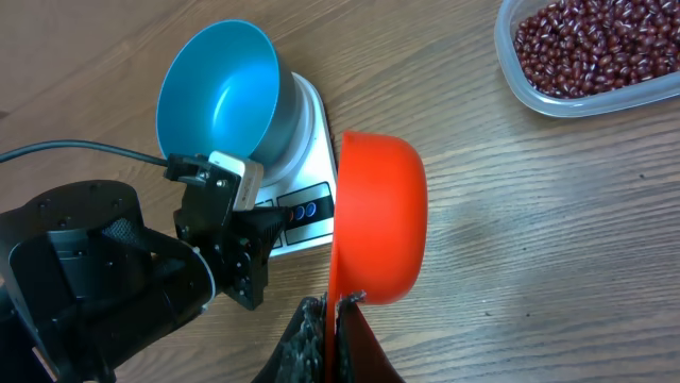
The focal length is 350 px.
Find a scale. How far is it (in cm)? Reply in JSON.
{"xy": [301, 179], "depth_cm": 38.0}
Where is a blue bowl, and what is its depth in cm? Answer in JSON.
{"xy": [227, 112], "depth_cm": 41.6}
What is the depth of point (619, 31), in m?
0.249
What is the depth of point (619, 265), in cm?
26.5
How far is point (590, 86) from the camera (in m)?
0.251
